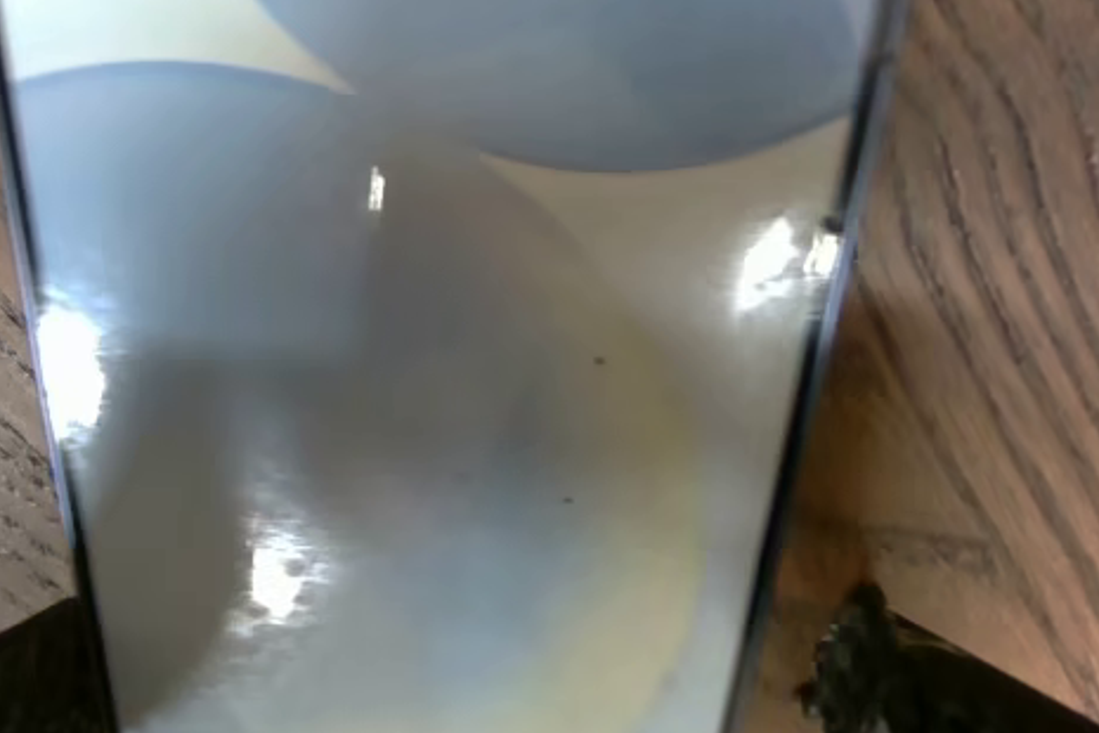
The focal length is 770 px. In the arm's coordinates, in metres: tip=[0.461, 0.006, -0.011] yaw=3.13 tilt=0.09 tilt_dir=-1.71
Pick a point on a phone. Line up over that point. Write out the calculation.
Phone: at (436, 202)
Spot straight below the gripper: (475, 626)
Offset right in the picture ≈ -0.005 m
Offset up in the picture ≈ 0.053 m
Picture right, in the arm's axes = (cos(yaw), sin(yaw)) = (cos(3.13), sin(3.13)) = (-1.000, 0.012)
Picture up, in the arm's axes = (-sin(yaw), cos(yaw)) = (-0.012, -1.000)
Move = offset right × picture right + offset up × picture up = -0.005 × (-1.000, 0.012) + 0.053 × (-0.012, -1.000) = (0.004, -0.053) m
New position = tip + move = (0.461, 0.006) + (0.004, -0.053) = (0.465, -0.047) m
Length of the move = √(0.004² + (-0.053)²) = 0.053 m
Lined up to begin with (within 0.02 m)? 0.053 ≥ 0.02, so no
